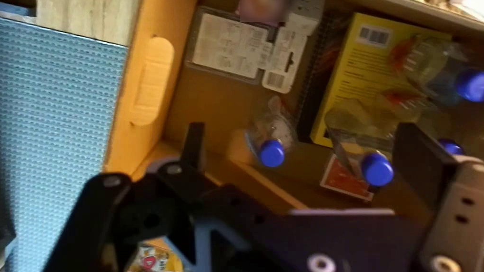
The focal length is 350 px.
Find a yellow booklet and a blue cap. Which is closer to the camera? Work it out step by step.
Yellow booklet: at (365, 76), depth ≈ 52.2 cm
Blue cap: at (375, 166), depth ≈ 36.6 cm
Compare the depths: 36.6 < 52.2
Answer: blue cap
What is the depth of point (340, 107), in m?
0.532
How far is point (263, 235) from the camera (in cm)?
8.0
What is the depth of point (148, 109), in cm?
39.3
